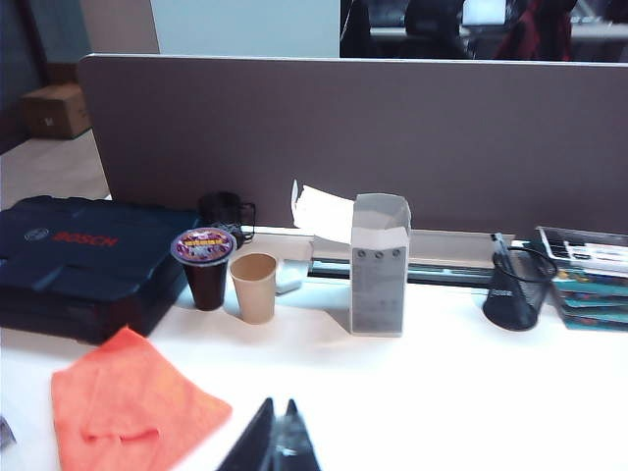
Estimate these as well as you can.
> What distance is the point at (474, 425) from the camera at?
0.547 meters
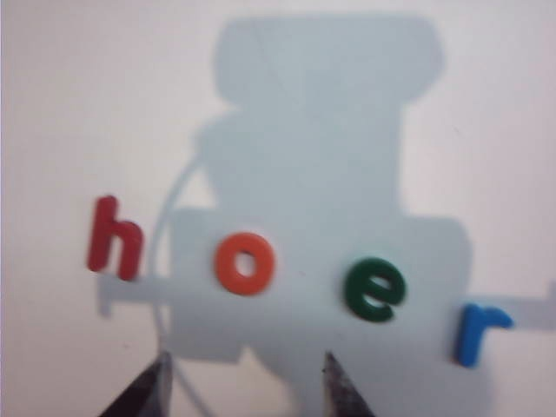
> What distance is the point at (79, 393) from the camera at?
0.178 meters
